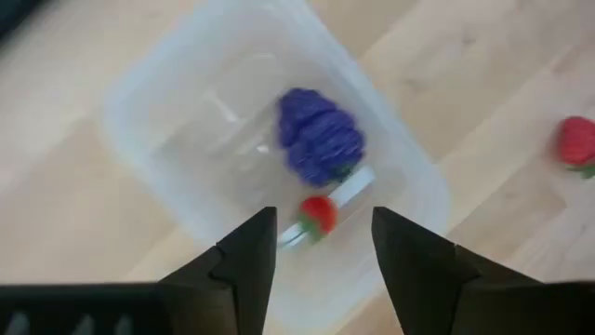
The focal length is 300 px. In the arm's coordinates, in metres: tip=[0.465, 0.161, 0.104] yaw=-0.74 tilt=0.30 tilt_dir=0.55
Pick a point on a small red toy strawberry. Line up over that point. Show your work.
Small red toy strawberry: pixel (577, 129)
Where the gripper would land: (302, 189)
Error right in the picture: about 0.190 m
Error up in the picture: about 0.041 m
Picture right, in the arm's axes = (cos(yaw), sin(yaw)) = (cos(-0.74), sin(-0.74)) = (0.738, -0.674)
Picture up, in the arm's axes = (-sin(yaw), cos(yaw)) = (0.674, 0.738)
Move = error right * picture right + error up * picture up = 0.190 * (0.738, -0.674) + 0.041 * (0.674, 0.738) = (0.168, -0.098) m
New position = tip + move = (0.465, 0.161) + (0.168, -0.098) = (0.633, 0.063) m
Distance to move = sqrt(0.168^2 + (-0.098)^2) = 0.194 m
Already lined up (within 0.02 m)? 0.194 >= 0.02, so no
